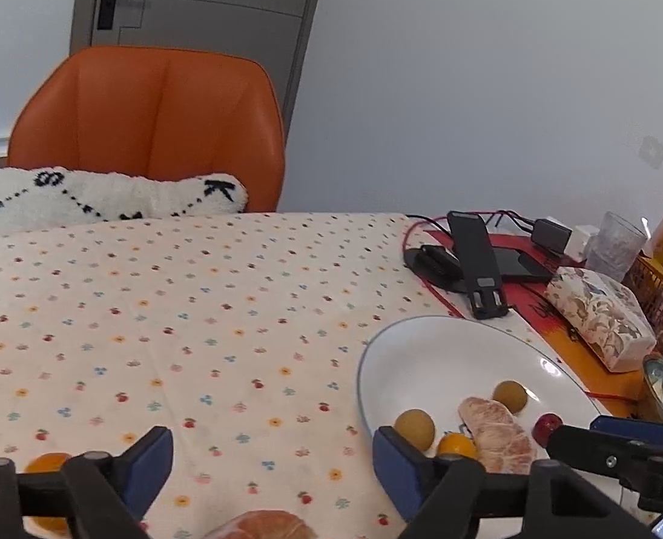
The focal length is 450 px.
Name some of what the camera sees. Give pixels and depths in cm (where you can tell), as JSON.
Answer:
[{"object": "orange chair", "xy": [146, 123], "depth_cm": 70.9}, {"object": "desk", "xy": [135, 311], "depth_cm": 31.6}, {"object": "small orange fruit", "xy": [46, 463]}, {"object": "white cushion", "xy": [104, 201], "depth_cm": 61.6}]

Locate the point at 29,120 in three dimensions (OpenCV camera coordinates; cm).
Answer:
(-48.4, -26.7, 59.7)

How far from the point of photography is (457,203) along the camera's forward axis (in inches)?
45.17

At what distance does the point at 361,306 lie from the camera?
15.73 inches

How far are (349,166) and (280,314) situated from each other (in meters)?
1.217

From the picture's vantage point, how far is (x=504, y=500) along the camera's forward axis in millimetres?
85

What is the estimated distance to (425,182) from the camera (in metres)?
1.234

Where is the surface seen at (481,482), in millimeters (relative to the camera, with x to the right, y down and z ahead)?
(34, 45, 86)

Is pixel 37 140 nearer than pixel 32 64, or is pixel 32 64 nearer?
pixel 37 140

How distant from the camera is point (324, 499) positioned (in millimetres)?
222

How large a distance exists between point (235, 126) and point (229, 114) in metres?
0.026

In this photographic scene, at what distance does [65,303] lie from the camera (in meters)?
0.300

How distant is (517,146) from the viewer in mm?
981

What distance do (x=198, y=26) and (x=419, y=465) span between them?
1.662m

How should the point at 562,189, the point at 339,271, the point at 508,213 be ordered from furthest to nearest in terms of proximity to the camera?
the point at 562,189
the point at 508,213
the point at 339,271

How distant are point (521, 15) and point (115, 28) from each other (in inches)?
48.37

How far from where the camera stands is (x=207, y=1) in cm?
136.2

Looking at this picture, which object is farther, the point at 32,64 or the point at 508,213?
the point at 32,64
